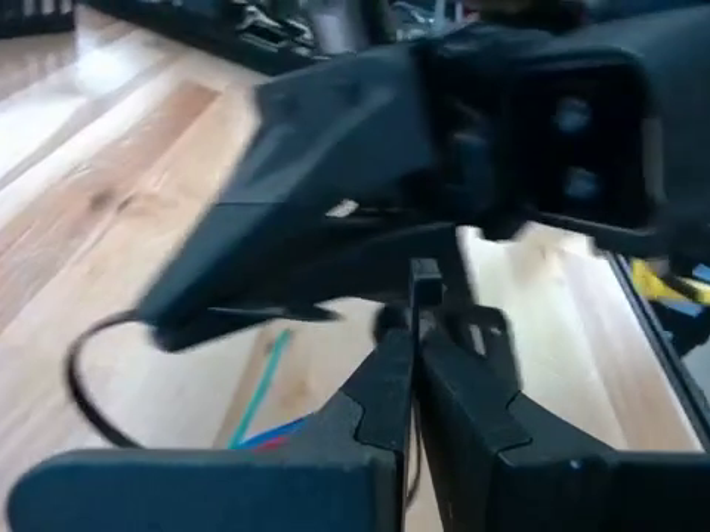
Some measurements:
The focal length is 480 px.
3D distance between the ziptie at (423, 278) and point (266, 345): 0.110 m
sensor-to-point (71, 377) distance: 0.161 m
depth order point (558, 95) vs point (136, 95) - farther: Point (136, 95)
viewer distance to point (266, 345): 0.199 m
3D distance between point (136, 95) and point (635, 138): 0.300 m
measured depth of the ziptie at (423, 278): 0.106 m
